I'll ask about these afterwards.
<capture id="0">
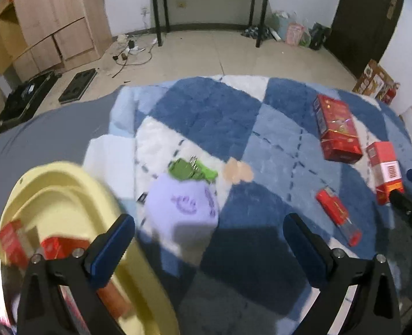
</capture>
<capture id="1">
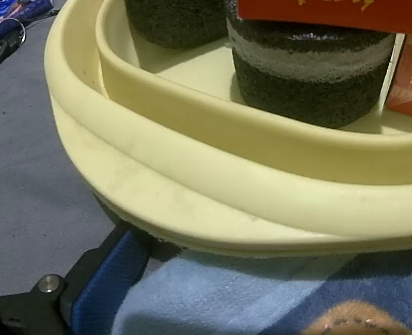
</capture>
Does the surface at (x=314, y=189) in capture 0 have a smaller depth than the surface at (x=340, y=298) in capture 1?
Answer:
no
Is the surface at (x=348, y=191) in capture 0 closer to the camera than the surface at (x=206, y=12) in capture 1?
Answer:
no
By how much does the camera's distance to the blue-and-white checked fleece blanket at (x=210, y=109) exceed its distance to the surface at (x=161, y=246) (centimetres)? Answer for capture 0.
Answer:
roughly 6cm
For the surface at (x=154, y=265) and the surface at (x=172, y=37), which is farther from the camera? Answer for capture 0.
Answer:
the surface at (x=172, y=37)
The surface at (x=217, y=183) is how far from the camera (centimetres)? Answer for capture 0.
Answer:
roughly 16cm
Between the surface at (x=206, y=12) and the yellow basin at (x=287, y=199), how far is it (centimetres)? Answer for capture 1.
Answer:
roughly 10cm
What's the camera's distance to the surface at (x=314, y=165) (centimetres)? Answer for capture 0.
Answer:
roughly 17cm
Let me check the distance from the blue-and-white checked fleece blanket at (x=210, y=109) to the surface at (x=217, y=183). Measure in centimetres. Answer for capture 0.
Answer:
roughly 9cm
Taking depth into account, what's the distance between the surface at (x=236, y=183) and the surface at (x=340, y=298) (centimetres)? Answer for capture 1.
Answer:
roughly 5cm
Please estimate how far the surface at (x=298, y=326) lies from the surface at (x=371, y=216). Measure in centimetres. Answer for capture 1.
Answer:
roughly 5cm
